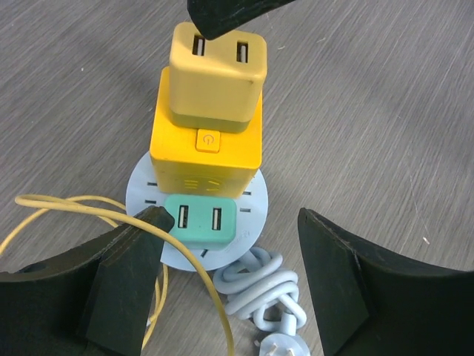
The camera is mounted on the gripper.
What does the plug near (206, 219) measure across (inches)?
1.3
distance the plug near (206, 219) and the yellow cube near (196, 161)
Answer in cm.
3.1
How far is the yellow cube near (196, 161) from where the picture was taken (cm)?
14.8
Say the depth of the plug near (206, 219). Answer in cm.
15.5
